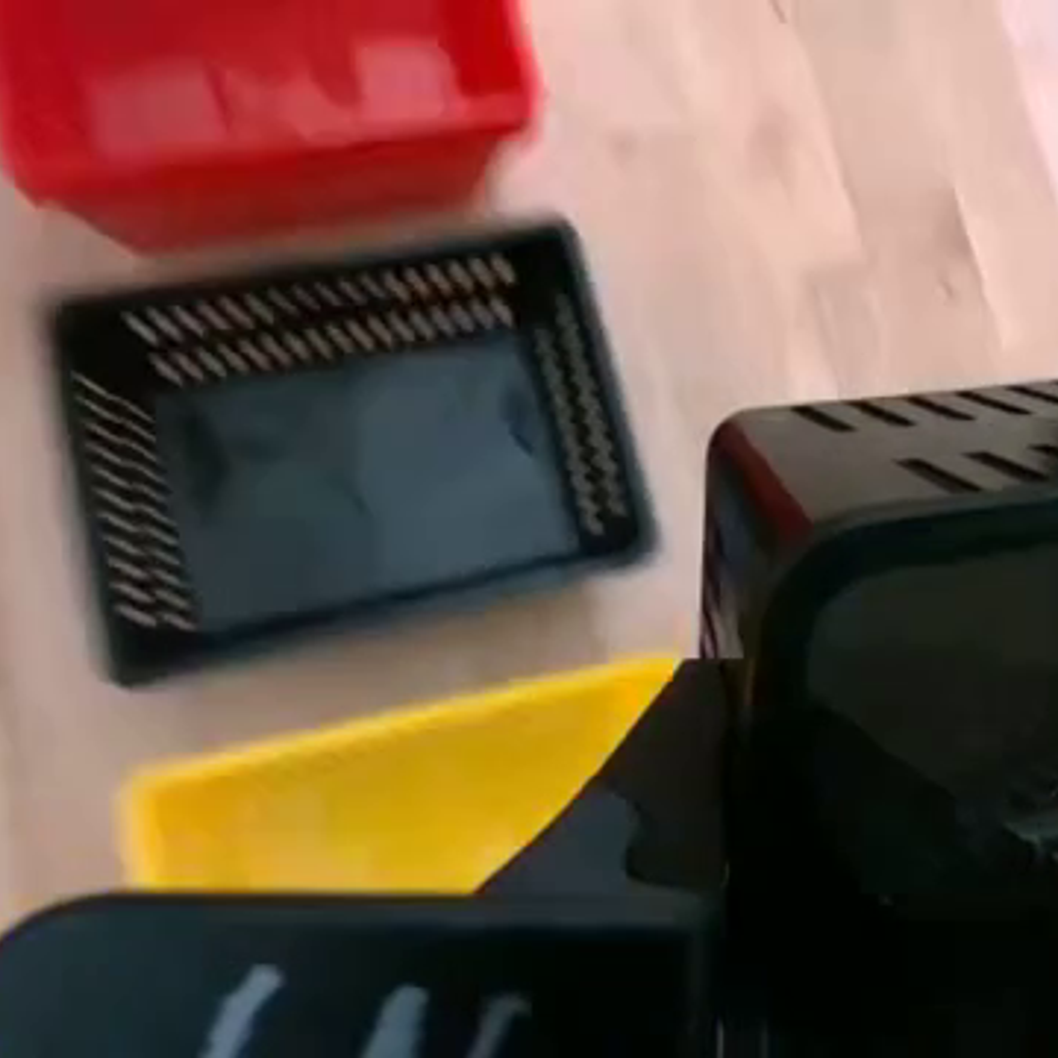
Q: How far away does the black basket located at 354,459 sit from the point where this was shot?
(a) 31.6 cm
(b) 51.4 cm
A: a
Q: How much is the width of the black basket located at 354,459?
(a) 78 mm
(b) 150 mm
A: b
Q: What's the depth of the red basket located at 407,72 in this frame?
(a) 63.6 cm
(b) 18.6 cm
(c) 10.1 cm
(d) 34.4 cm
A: d
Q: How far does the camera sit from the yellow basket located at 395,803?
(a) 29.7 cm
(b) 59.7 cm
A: a
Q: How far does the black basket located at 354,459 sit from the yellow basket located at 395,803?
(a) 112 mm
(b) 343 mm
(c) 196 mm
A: a
